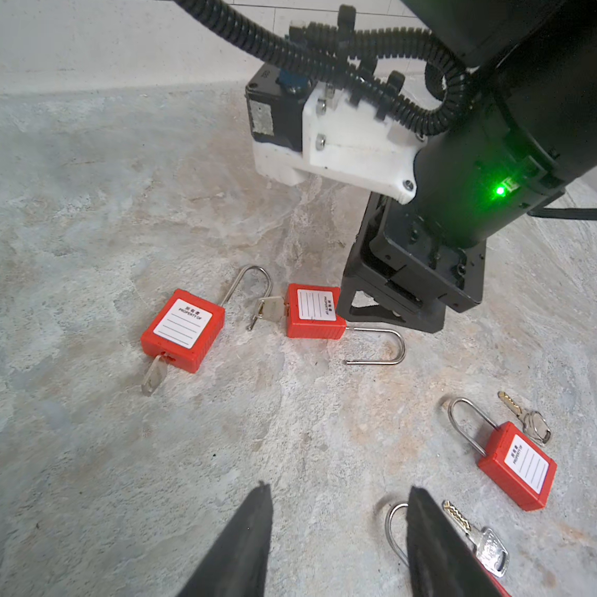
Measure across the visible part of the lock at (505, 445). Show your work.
Real size ≈ 4.2 cm
Edges: (482, 470), (520, 430)
Size in the image = √((520 - 482)² + (470 - 430)²) = 55 px
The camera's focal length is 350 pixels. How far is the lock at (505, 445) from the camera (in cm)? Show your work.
Depth = focal length · real size / size in the image = 350 · 4.2 / 55 = 26.7 cm
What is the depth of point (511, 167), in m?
0.144
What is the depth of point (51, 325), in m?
0.241
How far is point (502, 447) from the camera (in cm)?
26.4
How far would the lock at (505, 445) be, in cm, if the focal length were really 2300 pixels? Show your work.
Depth = focal length · real size / size in the image = 2300 · 4.2 / 55 = 175.6 cm
